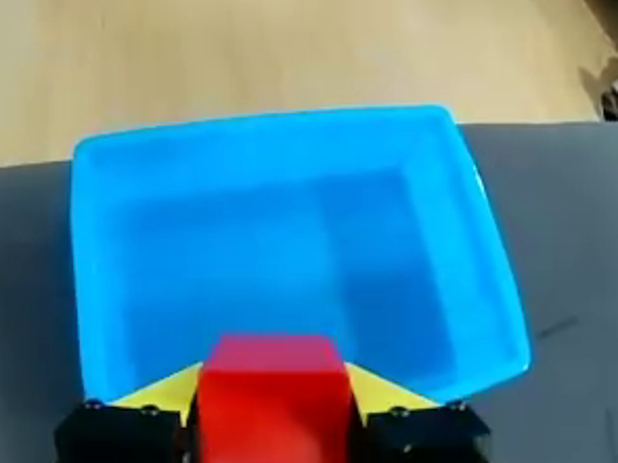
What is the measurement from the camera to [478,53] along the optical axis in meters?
1.447

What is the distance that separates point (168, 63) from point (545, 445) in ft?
4.055

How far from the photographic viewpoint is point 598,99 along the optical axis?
5.132 ft

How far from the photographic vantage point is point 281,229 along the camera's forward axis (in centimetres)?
28.5

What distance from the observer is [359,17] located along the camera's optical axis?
1374mm

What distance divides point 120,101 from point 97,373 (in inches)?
42.73

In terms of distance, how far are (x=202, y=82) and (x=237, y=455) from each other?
119.2cm

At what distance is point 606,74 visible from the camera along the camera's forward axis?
166.0cm

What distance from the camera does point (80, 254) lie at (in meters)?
0.188

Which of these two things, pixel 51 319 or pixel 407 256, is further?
pixel 407 256

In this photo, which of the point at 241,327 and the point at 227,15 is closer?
the point at 241,327

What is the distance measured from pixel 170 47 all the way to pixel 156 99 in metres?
0.201

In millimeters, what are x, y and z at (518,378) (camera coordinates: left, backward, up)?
(-156, -288, -109)

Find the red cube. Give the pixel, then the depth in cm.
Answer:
[271, 420], 9.2 cm

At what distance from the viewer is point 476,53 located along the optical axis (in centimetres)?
144.5

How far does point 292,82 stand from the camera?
1215 millimetres

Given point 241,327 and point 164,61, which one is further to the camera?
point 164,61

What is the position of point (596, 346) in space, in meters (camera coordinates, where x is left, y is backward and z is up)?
(-0.247, -0.311, -0.102)
